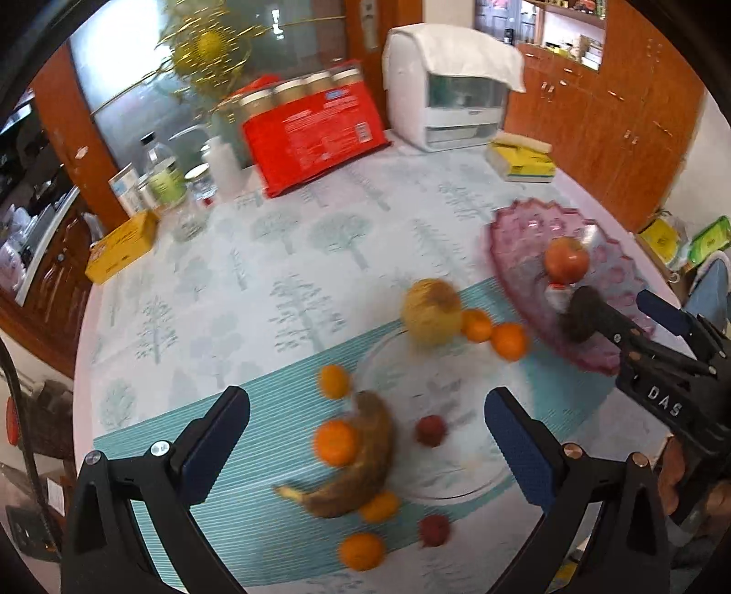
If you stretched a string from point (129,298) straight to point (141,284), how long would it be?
1.4 inches
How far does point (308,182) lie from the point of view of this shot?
19.6 inches
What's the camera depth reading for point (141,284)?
15.5 inches
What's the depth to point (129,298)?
15.0 inches
